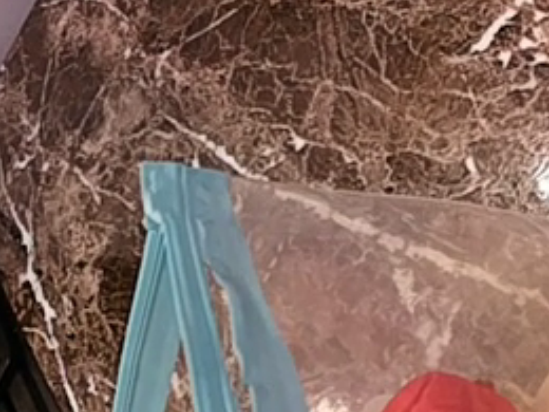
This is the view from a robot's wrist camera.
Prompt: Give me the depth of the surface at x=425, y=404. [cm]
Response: 16.9 cm, roughly.

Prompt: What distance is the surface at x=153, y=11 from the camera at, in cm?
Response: I'd say 46.7 cm.

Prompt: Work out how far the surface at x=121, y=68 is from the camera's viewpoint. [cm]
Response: About 47.2 cm.

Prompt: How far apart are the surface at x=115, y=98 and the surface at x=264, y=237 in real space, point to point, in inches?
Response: ~7.3 in

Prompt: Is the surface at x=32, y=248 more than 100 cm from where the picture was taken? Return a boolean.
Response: False

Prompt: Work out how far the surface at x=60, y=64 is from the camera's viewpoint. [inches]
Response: Somewhere near 21.0 in.

